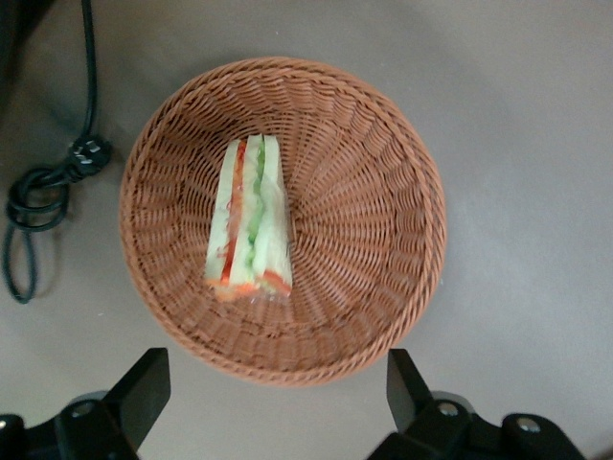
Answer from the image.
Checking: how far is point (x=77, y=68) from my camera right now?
roughly 375mm
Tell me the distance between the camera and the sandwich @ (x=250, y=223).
roughly 282mm
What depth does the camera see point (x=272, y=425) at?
roughly 425mm
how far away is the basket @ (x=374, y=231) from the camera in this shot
roughly 351mm
